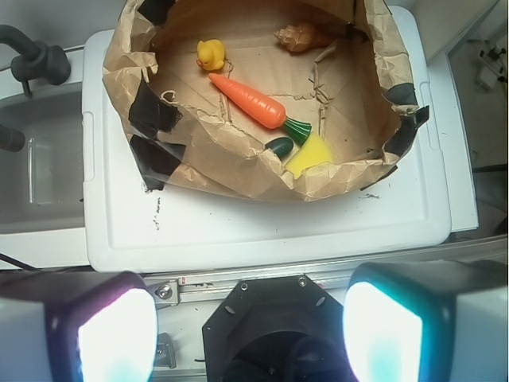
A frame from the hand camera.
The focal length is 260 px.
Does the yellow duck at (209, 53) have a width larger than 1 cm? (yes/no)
Yes
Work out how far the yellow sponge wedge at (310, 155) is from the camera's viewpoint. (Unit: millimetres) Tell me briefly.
In camera coordinates, the yellow sponge wedge at (310, 155) has a depth of 279 mm.
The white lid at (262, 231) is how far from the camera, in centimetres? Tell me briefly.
Measured from the camera, the white lid at (262, 231) is 28.5 cm away.
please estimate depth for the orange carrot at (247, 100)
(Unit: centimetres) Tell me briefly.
The distance from the camera to the orange carrot at (247, 100) is 28.0 cm.
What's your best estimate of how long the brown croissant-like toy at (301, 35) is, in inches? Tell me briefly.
Taking its longest dimension, the brown croissant-like toy at (301, 35) measures about 2.1 in.
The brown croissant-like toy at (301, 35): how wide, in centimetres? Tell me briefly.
The physical width of the brown croissant-like toy at (301, 35) comes out to 3.1 cm.
